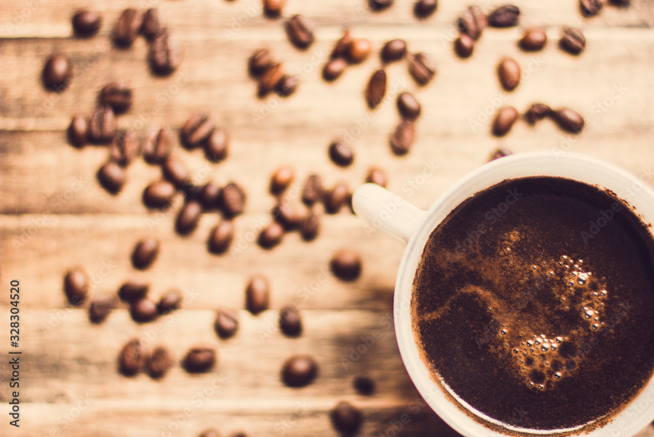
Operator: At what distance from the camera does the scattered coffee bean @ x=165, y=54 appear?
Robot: 0.207 m or so.
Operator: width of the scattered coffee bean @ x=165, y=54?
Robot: The scattered coffee bean @ x=165, y=54: about 0.010 m.
